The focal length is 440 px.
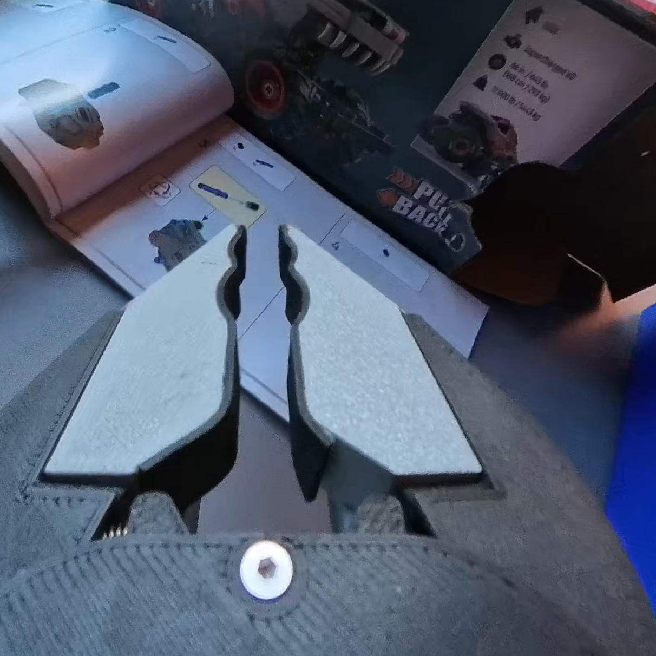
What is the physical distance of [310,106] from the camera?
0.706 feet

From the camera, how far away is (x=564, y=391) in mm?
258

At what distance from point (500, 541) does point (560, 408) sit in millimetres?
209

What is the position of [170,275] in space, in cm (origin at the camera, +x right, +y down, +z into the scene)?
(-3.9, -1.4, 10.2)

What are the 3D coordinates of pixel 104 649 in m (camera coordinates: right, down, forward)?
(-0.023, 0.032, 0.046)

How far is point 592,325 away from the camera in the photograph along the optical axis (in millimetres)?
288

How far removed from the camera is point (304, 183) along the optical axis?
24.7 cm

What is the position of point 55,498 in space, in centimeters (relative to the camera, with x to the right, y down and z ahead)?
(-3.8, 2.3, 5.9)

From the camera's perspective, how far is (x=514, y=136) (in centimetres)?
18.4

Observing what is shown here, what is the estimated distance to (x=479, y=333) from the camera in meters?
0.252

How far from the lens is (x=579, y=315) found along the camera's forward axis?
0.945 feet

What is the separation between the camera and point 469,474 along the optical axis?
7.2cm

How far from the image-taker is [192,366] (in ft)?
0.264
